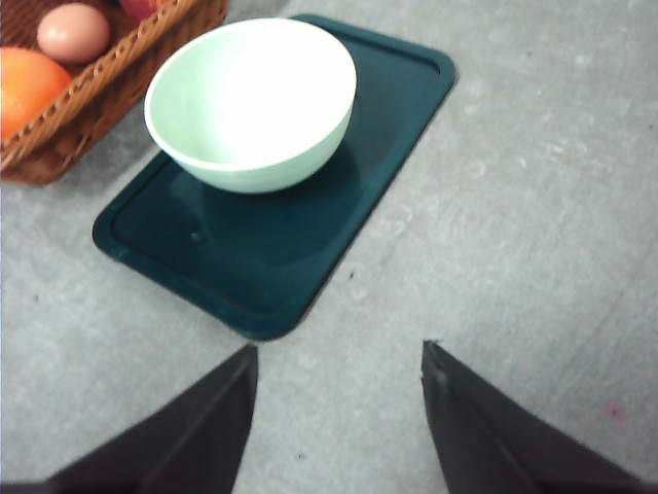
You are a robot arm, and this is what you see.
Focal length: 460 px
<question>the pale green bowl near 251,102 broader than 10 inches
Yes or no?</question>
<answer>no</answer>
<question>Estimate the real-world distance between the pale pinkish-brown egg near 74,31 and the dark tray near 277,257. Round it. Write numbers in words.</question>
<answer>ten inches</answer>
